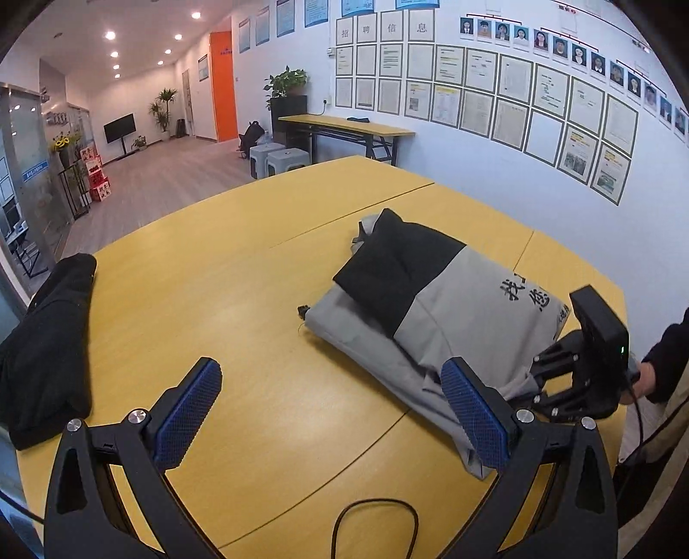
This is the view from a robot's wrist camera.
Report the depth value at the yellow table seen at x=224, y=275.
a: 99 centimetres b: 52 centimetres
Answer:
b
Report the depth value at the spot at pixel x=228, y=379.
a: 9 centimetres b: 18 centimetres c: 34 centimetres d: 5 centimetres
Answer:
c
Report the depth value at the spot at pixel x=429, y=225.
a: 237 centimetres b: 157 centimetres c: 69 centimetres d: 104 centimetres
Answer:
c
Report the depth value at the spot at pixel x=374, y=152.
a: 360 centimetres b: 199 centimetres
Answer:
b
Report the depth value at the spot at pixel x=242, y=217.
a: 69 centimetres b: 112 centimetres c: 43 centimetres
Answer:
a
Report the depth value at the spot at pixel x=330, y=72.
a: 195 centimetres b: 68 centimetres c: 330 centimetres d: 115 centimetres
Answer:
a
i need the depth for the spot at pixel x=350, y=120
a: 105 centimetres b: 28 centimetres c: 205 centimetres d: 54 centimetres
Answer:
c
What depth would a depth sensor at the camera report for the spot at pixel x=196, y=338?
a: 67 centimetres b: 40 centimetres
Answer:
b
